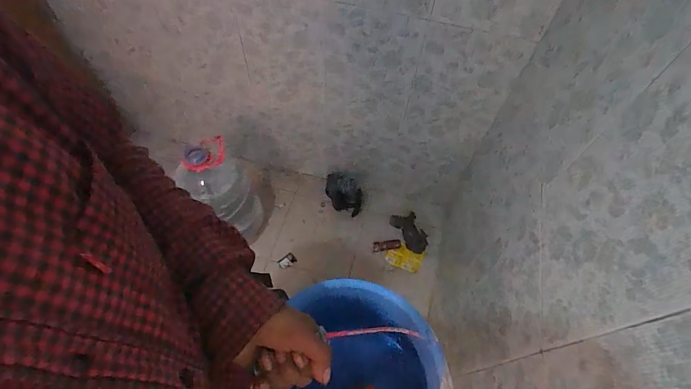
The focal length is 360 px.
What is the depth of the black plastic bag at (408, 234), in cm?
136.7
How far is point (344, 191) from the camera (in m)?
1.34
